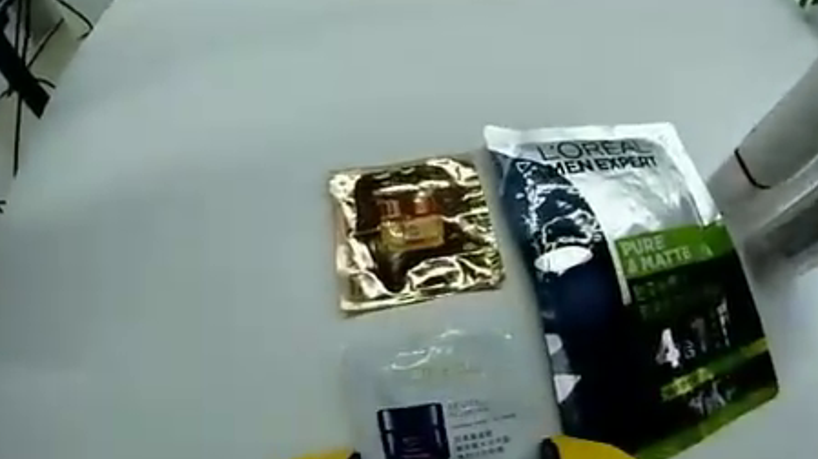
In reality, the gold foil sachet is 2.5 inches wide.
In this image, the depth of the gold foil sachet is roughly 6.1 inches.
